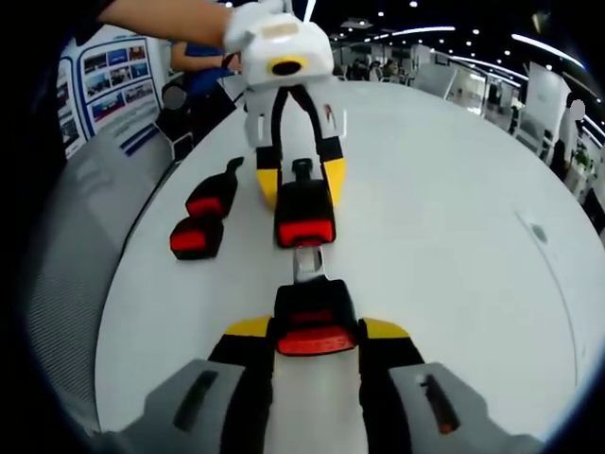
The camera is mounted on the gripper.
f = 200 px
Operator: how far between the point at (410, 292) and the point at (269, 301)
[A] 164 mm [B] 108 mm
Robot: [B]
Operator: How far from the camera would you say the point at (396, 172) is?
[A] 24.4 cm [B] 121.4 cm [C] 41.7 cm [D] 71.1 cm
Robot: [A]
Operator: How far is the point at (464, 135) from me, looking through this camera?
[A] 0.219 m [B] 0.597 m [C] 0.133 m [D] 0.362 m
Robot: [D]
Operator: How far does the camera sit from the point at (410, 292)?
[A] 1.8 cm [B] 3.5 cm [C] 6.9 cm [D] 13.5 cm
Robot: [D]
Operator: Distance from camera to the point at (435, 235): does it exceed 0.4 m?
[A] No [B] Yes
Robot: [A]
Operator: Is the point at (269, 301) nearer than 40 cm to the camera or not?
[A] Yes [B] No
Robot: [A]
